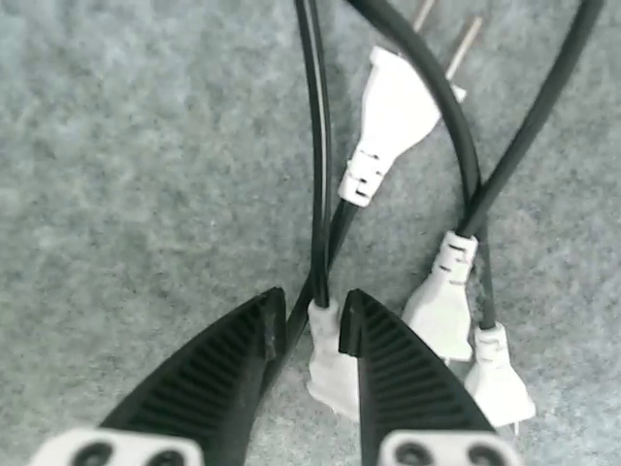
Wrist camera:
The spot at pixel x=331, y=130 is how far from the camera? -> 0.126 m from the camera.
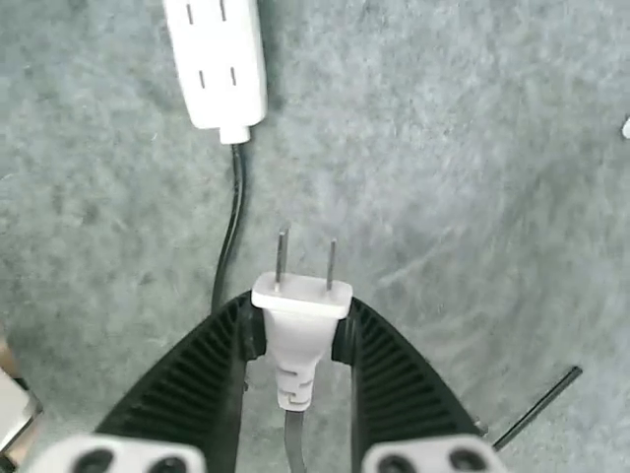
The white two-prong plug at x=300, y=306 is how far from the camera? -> 0.114 m from the camera.
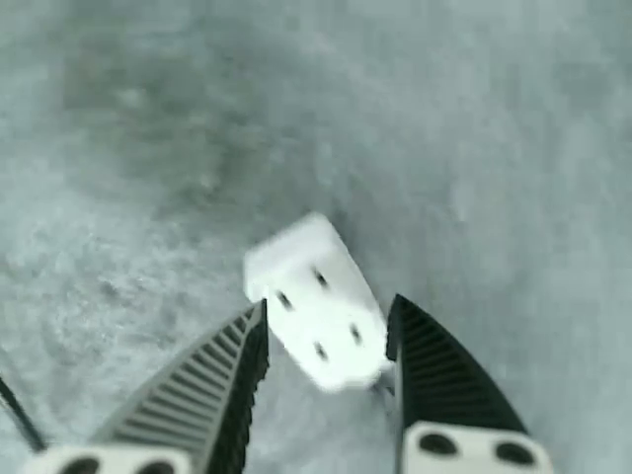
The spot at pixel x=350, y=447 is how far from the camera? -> 0.179 m from the camera.
